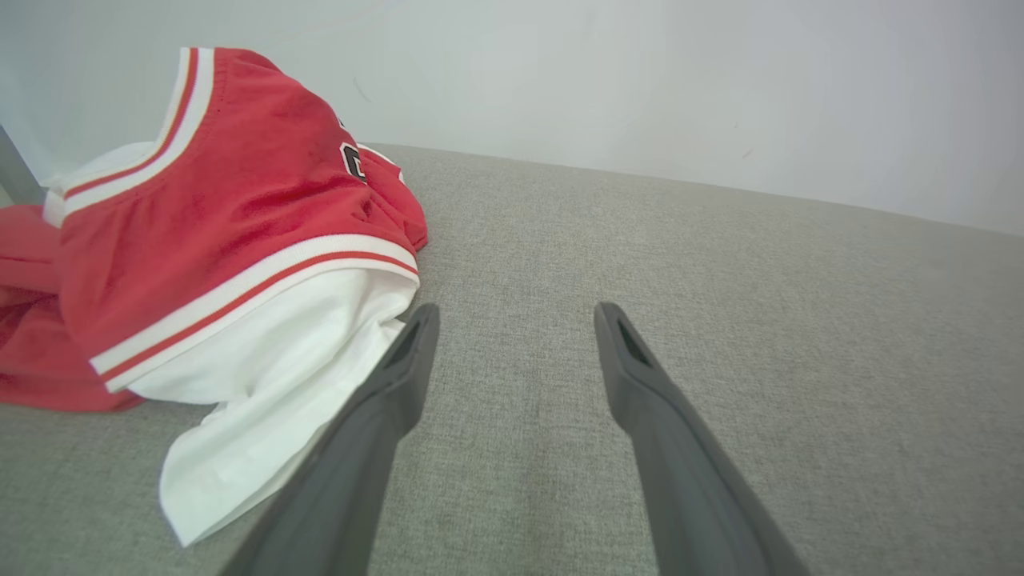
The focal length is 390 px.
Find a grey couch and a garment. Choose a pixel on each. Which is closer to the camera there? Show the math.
Grey couch: at (826, 314), depth: about 23.9 cm
Garment: at (243, 237), depth: about 16.8 cm
Compare the depths: 16.8 < 23.9
Answer: garment
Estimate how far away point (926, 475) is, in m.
0.167
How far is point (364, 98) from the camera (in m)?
0.569
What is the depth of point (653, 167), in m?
0.590
